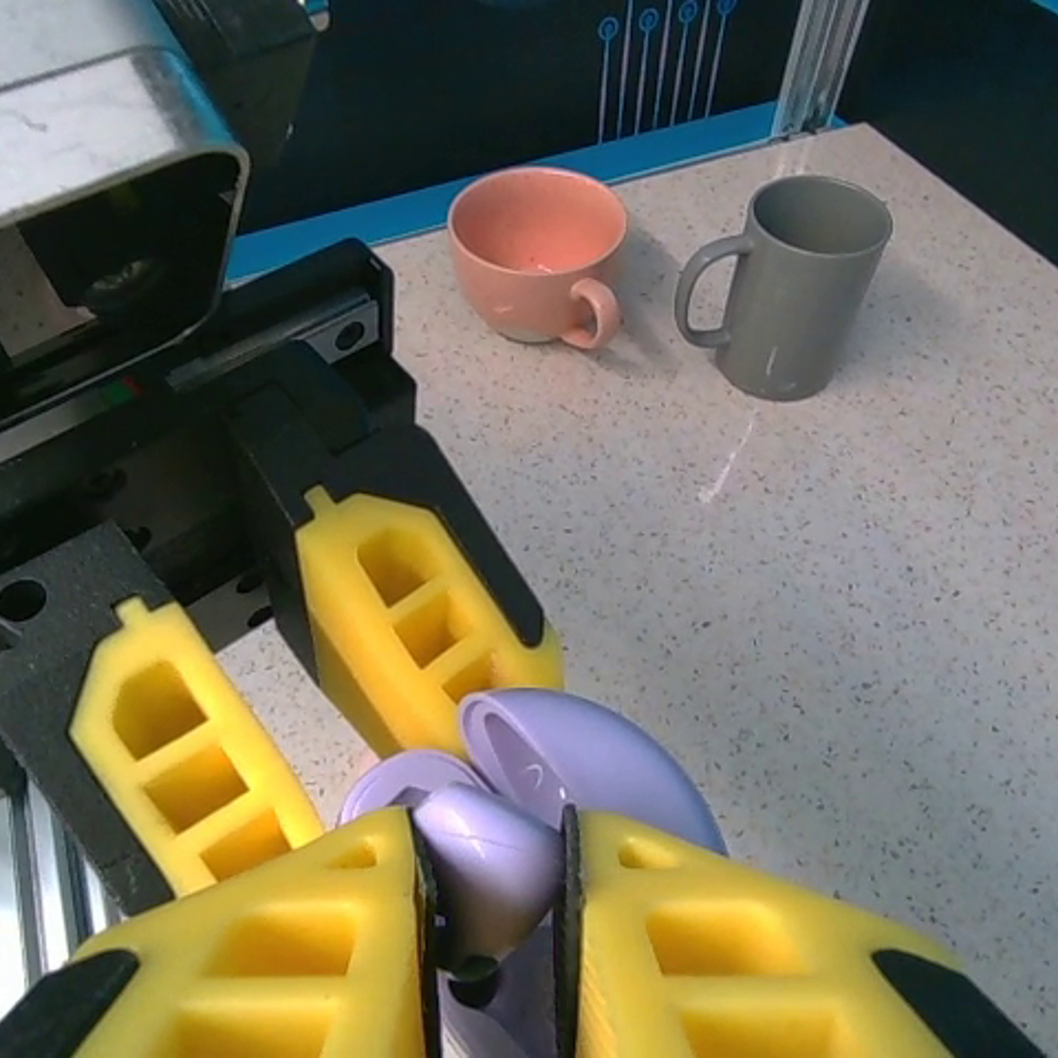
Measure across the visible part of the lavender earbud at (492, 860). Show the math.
Real size ≈ 1.6 cm
Edges: (479, 788), (509, 951)
Size in pixels = √((509 - 479)² + (951 - 788)²) = 166 px
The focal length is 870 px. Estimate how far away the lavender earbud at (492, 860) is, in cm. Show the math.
Depth = focal length · real size / size in pixels = 870 · 1.6 / 166 = 8.4 cm
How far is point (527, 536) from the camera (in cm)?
50.1
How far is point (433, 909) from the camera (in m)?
0.08
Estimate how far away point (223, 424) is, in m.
0.13
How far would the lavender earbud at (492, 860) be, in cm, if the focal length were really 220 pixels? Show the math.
Depth = focal length · real size / size in pixels = 220 · 1.6 / 166 = 2.1 cm
